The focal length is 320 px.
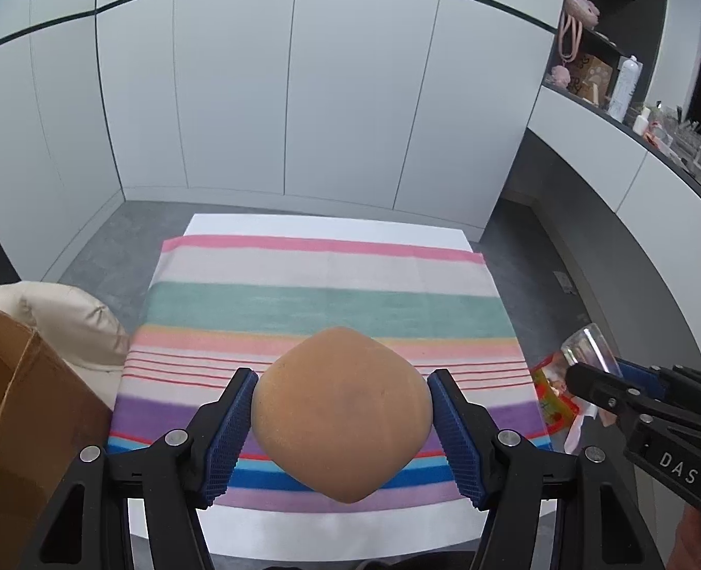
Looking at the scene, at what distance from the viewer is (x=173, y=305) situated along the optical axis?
15.84 inches

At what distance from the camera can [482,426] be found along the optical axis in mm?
76

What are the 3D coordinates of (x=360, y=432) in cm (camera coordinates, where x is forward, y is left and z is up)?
(8.9, -0.3, -4.5)

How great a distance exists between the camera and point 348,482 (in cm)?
8.4

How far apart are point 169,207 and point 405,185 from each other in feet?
3.545

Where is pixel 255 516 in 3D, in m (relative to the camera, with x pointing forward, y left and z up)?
(0.243, 0.093, -0.229)

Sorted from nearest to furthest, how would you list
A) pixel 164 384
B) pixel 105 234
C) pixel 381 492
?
pixel 381 492 → pixel 164 384 → pixel 105 234

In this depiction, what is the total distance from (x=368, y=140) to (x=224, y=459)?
3.925 ft

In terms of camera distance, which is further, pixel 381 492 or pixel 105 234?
pixel 105 234

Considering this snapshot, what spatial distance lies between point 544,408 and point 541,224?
1.427 meters

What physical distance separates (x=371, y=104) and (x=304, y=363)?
1.126 meters

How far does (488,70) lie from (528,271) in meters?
0.902

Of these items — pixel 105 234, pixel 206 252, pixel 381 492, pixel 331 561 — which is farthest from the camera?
pixel 105 234

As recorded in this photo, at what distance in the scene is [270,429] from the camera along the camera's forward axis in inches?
3.51

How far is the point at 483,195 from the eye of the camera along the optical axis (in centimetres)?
122.6

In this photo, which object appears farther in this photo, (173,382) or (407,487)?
(173,382)

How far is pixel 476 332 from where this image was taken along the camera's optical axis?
447 mm

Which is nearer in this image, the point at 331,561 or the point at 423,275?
the point at 331,561

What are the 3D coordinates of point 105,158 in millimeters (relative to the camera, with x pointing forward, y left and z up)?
(1076, 1148, 608)

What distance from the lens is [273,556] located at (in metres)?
0.216

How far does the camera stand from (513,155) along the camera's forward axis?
3.513 feet

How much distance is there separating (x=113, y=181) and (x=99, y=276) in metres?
0.559

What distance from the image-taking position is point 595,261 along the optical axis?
120.1 centimetres
